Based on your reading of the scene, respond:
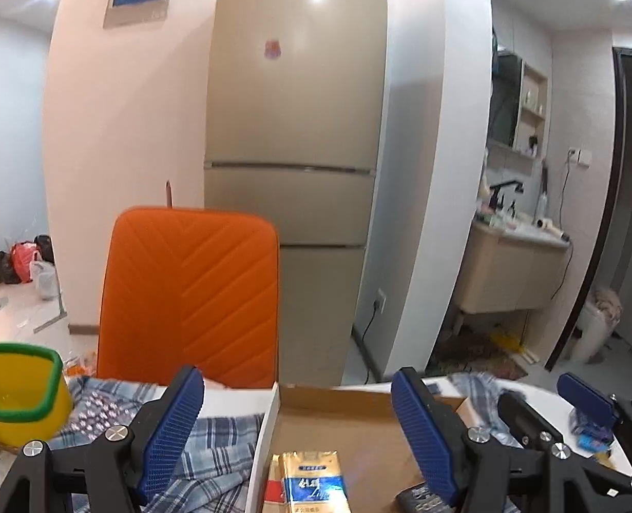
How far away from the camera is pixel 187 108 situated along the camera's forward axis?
1.18m

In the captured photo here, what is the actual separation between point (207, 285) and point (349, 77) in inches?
27.96

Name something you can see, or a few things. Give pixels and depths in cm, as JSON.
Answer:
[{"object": "shallow cardboard box", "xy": [338, 401], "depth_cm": 33.6}, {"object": "blue plaid cloth", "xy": [204, 458], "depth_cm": 26.2}, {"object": "fridge", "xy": [297, 150], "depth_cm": 86.8}]

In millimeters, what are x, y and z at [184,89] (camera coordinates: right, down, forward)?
(-549, -740, 1140)

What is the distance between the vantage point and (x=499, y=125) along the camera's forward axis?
1.44 metres

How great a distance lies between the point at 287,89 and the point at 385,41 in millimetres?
352

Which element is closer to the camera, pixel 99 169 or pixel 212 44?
pixel 212 44

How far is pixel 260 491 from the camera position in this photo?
0.22m

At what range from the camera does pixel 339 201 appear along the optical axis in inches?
37.44

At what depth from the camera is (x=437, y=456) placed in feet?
0.21

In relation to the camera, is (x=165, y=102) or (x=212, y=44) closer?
(x=212, y=44)

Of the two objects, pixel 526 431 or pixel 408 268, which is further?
pixel 408 268

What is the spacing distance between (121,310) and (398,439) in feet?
1.76

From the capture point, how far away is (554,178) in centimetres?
156.7

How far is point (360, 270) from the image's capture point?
105.5cm

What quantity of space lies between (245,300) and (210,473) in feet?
1.01

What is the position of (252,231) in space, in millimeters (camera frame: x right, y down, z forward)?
(-105, -43, 519)

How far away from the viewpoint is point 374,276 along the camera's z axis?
1.53m
